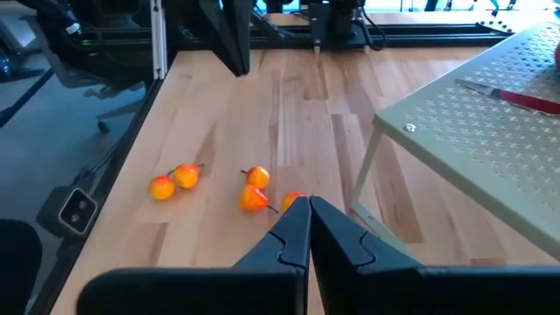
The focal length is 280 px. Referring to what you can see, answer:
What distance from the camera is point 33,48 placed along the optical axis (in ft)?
7.712

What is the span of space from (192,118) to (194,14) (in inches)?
10.28

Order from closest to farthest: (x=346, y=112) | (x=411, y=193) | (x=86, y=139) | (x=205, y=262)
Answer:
1. (x=205, y=262)
2. (x=411, y=193)
3. (x=346, y=112)
4. (x=86, y=139)

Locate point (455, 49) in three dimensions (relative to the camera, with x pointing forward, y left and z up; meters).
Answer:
(0.617, -0.372, 0.237)

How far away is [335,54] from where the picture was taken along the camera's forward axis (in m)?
0.610

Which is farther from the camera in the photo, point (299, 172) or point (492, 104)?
point (299, 172)

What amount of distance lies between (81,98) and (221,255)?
210.8 cm

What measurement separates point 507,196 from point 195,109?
0.446 metres

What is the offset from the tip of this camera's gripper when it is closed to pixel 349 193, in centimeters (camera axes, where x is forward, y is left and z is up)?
(26.6, -7.4, -3.0)

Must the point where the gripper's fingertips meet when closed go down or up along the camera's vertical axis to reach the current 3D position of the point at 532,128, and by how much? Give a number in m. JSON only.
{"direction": "up", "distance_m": 0.043}

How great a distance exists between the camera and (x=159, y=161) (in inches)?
16.42

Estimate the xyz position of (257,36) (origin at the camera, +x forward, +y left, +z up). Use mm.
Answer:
(630, 63, 270)

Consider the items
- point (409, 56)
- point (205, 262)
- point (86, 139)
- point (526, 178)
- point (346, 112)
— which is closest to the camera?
point (526, 178)

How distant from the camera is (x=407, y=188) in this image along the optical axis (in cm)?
38.1

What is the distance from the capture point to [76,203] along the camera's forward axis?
1.061 ft

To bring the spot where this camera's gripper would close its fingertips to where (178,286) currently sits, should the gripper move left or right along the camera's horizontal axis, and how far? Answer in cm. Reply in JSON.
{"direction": "left", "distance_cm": 2.4}

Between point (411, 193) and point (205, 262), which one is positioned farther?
point (411, 193)

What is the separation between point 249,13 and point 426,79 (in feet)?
1.418

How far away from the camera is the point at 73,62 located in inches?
25.74

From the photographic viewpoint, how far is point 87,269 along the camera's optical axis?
313 mm

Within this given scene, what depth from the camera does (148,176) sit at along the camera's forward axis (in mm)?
399

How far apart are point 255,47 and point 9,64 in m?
2.527

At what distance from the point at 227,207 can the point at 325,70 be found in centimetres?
35.1

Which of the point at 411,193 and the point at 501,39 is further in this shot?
the point at 501,39

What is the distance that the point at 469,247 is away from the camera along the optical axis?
32.6 cm

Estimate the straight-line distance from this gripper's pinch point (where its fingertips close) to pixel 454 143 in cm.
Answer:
17.2

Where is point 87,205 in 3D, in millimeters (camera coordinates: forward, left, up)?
(337, 239, -57)
